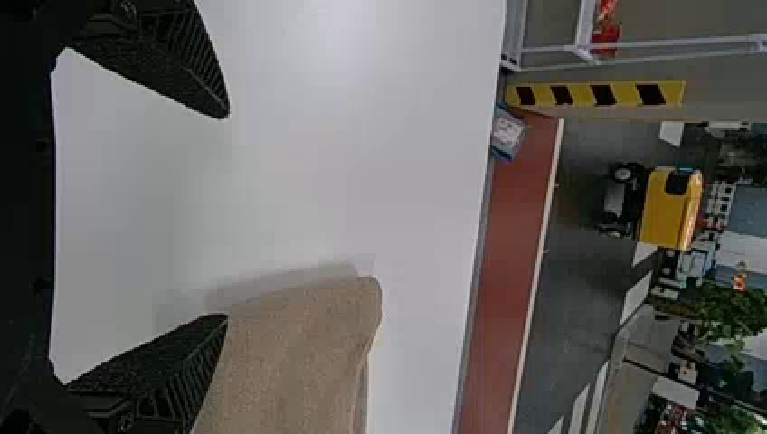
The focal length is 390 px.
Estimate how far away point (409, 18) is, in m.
0.39
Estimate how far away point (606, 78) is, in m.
1.78
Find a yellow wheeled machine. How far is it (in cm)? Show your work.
Location: (653, 196)
Opposite edges: (644, 241), (659, 168)
Size in pixels = sqrt((659 - 644)^2 + (241 - 168)^2) = 75 px
Physical size ≈ 71.0 cm
Distance = focal length * physical size / size in pixels = 390 * 71.0 / 75 = 369.2 cm
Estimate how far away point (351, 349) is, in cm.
38.5
